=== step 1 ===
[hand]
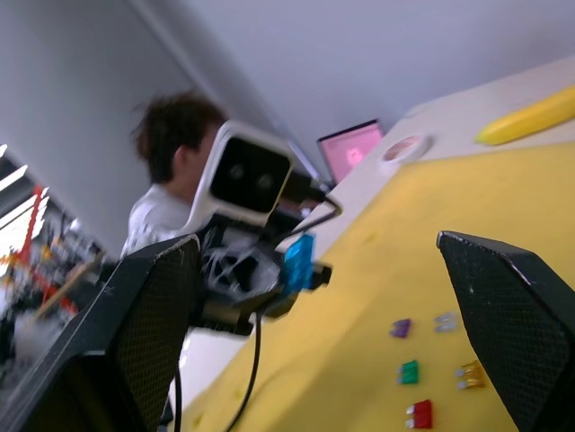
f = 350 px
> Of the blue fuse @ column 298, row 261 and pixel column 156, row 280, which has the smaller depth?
pixel column 156, row 280
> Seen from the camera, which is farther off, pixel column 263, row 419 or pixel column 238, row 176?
pixel column 263, row 419
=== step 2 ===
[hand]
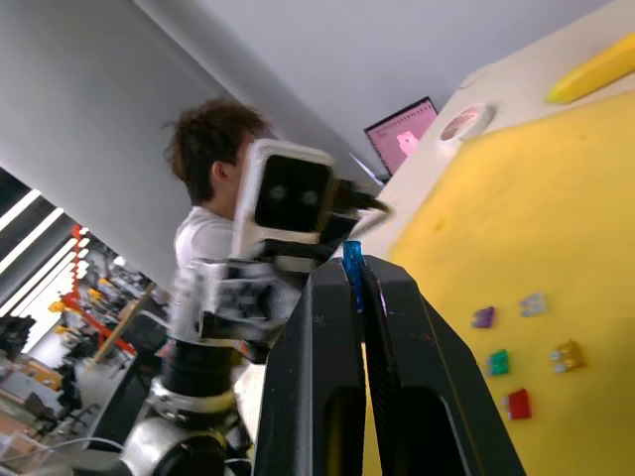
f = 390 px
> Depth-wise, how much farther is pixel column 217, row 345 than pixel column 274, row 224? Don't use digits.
three inches
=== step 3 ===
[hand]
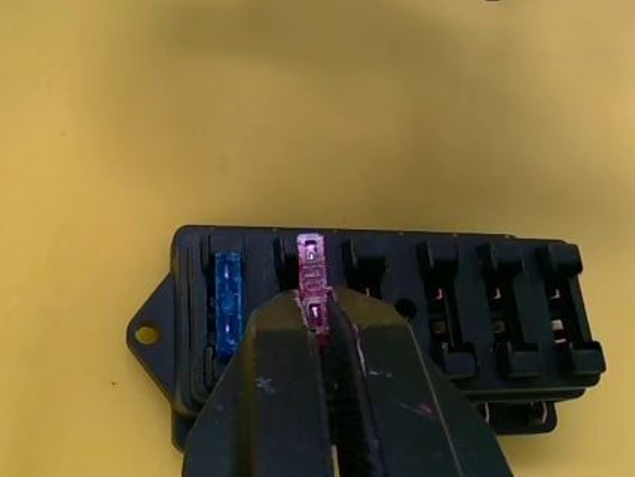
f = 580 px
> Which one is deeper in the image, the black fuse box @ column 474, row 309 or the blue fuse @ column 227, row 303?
the black fuse box
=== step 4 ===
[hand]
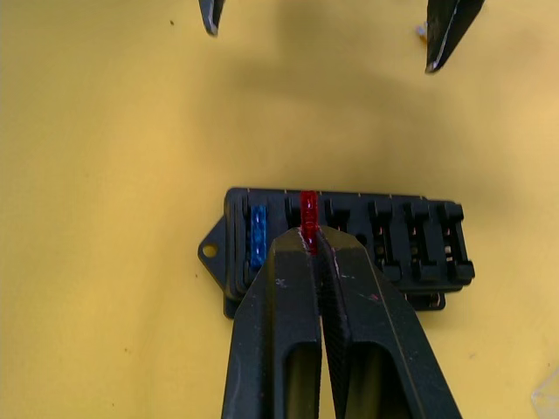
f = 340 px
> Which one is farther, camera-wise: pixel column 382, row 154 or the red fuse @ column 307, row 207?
pixel column 382, row 154
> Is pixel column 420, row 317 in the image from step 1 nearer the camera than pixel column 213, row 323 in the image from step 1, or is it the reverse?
pixel column 213, row 323 in the image from step 1
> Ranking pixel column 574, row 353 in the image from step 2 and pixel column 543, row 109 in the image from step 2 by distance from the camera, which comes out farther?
pixel column 543, row 109 in the image from step 2
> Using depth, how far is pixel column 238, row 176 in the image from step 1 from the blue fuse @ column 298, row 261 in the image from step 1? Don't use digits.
two inches
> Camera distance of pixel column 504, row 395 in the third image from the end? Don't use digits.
ten inches
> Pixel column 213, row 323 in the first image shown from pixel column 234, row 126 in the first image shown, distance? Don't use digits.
four inches
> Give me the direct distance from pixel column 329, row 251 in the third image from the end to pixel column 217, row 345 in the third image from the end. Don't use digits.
five inches
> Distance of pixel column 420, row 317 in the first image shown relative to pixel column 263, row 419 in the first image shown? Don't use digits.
seven inches
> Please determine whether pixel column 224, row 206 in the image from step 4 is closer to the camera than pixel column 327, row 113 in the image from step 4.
yes
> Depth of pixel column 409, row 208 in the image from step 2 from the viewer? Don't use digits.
twenty-four inches
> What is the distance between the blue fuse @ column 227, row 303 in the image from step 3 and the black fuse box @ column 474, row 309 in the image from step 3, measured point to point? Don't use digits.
two inches
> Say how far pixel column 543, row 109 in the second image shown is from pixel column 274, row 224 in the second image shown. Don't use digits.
nineteen inches
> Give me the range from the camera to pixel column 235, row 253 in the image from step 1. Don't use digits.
seven inches
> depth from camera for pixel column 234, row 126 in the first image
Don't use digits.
eight inches
